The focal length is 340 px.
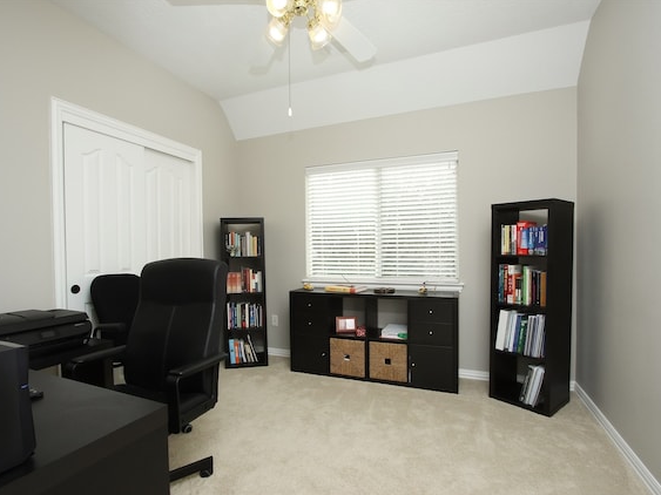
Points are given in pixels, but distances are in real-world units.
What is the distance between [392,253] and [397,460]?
1.94 meters

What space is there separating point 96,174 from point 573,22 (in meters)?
3.70

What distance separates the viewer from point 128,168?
109 inches

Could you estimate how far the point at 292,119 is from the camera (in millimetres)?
3699

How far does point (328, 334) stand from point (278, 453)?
1.34m

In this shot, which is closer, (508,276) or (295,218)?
(508,276)

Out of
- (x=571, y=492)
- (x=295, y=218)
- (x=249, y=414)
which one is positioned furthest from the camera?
(x=295, y=218)

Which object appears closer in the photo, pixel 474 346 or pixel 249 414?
pixel 249 414

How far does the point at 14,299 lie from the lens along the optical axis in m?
2.00

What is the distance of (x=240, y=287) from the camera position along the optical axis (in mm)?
3510

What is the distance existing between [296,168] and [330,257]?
41.7 inches

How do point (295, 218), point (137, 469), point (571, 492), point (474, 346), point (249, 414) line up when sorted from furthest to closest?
point (295, 218) > point (474, 346) > point (249, 414) > point (571, 492) > point (137, 469)

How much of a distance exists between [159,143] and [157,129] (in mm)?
125

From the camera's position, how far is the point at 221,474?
183 centimetres

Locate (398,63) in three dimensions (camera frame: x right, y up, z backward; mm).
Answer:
(600, 1629, -3057)

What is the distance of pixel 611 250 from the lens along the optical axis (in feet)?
7.36

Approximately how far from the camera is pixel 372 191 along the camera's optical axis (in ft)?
11.7

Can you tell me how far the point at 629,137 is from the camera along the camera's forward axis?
1.99 meters

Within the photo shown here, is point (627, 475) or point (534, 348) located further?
point (534, 348)

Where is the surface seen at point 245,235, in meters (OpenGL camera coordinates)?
(-0.89, 0.13, -3.59)

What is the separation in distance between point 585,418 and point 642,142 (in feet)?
6.04

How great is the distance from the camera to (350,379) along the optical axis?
3.17 meters

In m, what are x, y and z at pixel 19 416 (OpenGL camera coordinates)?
(-0.66, -0.36, -0.71)
